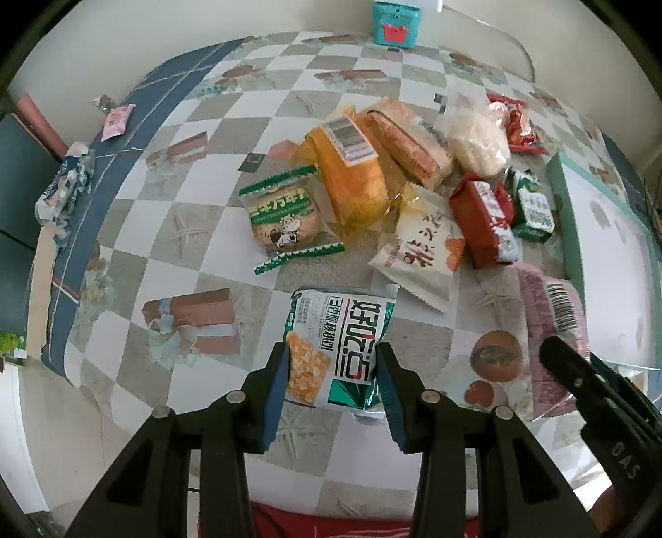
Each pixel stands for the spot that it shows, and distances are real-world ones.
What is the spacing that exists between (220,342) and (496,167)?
0.266 metres

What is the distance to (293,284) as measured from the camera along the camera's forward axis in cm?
17.9

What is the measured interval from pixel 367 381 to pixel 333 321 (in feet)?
0.108

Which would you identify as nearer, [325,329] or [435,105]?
[325,329]

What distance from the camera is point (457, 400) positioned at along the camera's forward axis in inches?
5.93

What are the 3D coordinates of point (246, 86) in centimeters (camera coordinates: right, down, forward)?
(-11.5, -27.3, 25.7)

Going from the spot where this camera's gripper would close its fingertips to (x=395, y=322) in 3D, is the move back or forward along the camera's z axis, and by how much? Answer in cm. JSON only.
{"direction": "forward", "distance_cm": 3.8}

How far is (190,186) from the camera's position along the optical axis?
8.32 inches

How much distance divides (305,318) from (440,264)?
0.096 m

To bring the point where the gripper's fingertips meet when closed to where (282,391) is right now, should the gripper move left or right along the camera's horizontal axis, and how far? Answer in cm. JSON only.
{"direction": "left", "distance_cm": 1.9}

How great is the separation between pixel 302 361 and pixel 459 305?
12.2 cm

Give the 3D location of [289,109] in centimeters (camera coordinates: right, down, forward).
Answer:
(-4.5, -19.6, 23.3)

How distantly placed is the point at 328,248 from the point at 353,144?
75mm

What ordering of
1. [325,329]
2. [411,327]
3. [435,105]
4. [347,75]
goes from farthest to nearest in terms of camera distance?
[347,75] > [435,105] > [411,327] > [325,329]

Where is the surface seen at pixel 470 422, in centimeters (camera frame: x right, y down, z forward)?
(4.5, 4.5, 6.4)

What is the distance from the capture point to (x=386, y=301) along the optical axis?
0.411ft

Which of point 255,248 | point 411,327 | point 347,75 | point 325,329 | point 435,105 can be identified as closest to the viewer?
point 325,329

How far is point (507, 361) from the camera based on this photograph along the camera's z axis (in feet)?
0.509

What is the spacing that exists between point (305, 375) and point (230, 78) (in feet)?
1.353

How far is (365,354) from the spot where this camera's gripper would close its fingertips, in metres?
0.024

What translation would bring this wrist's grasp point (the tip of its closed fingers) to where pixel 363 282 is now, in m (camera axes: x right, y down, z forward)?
(0.024, -0.036, 0.047)

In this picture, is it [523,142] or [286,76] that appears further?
[286,76]

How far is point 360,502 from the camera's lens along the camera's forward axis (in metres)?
0.130

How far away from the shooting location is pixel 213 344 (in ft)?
0.558

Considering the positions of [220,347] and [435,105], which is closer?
[220,347]

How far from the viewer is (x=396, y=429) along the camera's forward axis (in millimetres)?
74

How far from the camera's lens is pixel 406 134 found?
6.96 inches
